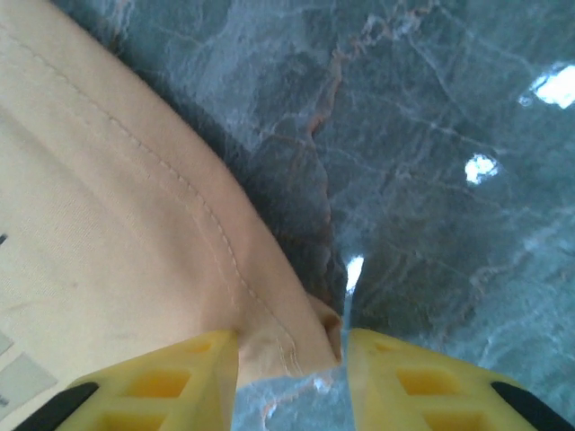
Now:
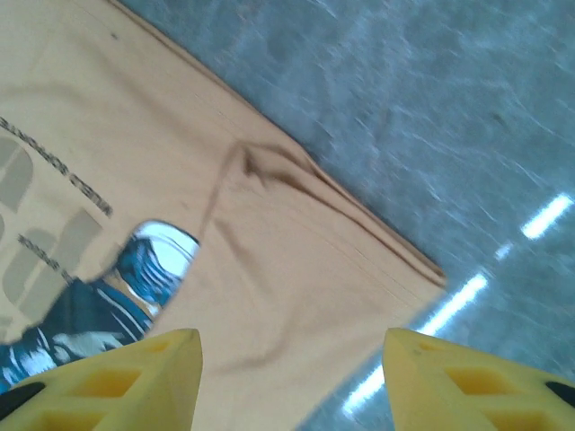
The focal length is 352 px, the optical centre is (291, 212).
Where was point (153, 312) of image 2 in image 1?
out of view
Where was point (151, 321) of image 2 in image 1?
out of view
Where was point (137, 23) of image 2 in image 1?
out of view
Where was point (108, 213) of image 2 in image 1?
out of view
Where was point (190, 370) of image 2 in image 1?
on the gripper
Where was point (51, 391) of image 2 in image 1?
on the gripper
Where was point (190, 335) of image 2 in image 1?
on the gripper
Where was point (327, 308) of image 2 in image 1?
out of view
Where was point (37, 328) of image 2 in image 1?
out of view
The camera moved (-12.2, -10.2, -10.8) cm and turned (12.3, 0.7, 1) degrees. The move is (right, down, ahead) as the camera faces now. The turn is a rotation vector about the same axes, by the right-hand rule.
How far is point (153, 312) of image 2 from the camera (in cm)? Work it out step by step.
Match in image 1: out of view, so can't triangulate
Depth ≈ 21.4 cm
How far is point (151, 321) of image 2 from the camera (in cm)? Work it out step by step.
Match in image 1: out of view, so can't triangulate
Depth ≈ 21.6 cm
